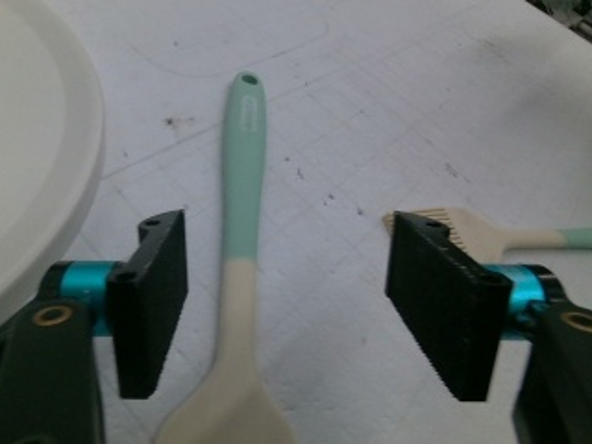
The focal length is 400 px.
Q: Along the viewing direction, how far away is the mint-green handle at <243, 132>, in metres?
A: It's about 0.173 m away.
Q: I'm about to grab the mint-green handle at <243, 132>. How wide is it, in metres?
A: Somewhere near 0.016 m.
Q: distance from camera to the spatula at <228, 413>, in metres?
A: Its depth is about 0.111 m.
